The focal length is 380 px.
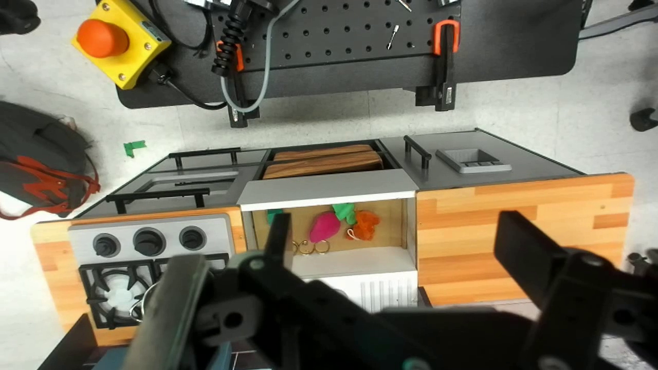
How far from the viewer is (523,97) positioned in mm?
1273

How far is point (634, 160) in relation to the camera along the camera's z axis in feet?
4.407

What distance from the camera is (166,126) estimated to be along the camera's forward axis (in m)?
1.275

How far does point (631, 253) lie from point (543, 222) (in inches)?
42.97

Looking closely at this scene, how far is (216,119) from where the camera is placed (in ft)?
4.172

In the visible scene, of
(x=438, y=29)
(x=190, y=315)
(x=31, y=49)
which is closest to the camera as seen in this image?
(x=190, y=315)

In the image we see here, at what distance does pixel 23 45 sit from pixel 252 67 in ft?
3.569

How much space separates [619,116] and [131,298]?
5.110 ft

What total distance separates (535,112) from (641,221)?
610 mm

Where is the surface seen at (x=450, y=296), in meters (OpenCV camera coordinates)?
(0.236, 0.217, 0.745)

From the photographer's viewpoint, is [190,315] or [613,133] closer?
[190,315]

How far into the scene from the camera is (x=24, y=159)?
3.899 feet

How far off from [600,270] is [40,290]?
1.883 metres

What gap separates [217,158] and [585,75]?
48.39 inches

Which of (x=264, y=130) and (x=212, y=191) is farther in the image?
(x=264, y=130)

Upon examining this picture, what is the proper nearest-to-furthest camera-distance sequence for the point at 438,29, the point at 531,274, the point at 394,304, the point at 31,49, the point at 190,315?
1. the point at 190,315
2. the point at 531,274
3. the point at 438,29
4. the point at 394,304
5. the point at 31,49

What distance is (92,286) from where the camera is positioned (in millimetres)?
727

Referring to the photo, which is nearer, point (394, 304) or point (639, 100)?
point (394, 304)

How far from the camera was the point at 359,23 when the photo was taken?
572 millimetres

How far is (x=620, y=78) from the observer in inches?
49.47

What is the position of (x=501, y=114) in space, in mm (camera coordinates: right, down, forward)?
(586, -245, 1290)

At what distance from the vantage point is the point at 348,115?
1.280 meters

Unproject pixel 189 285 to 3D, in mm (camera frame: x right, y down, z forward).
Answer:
(-38, 27, 103)
